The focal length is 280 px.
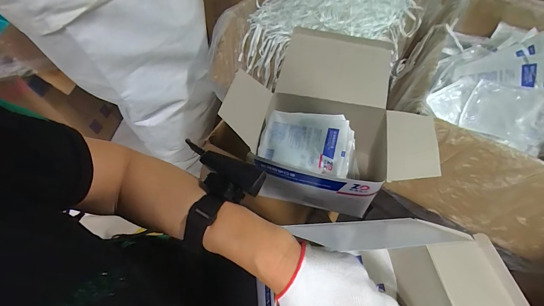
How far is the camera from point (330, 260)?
0.904 feet

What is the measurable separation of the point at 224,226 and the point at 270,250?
0.05 m

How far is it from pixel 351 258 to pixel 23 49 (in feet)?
3.13

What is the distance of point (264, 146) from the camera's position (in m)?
0.59

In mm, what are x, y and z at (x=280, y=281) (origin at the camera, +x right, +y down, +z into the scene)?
(8, 124, 267)

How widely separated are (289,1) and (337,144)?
456mm

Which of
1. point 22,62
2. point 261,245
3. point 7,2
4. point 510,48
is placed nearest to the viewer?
point 261,245

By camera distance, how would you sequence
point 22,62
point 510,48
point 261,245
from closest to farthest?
point 261,245
point 510,48
point 22,62

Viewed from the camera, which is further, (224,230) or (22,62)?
(22,62)

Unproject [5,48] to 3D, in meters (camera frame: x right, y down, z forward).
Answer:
(-0.703, -0.277, 0.730)

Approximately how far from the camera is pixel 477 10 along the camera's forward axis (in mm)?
872

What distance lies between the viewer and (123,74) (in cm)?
79.2

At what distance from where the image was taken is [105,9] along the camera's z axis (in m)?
0.68

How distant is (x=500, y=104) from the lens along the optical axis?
642 millimetres

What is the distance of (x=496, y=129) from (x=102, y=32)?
98.3cm

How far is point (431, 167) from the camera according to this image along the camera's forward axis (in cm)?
50.9

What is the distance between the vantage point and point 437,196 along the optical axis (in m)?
0.64

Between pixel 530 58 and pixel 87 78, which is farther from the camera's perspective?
pixel 87 78

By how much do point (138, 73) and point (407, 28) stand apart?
2.625ft

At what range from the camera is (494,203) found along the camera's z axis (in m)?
0.59

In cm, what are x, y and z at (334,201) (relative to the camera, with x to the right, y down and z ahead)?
(13.7, 10.8, 61.2)

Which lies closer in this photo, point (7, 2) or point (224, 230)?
point (224, 230)

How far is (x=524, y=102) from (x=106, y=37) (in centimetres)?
101.1
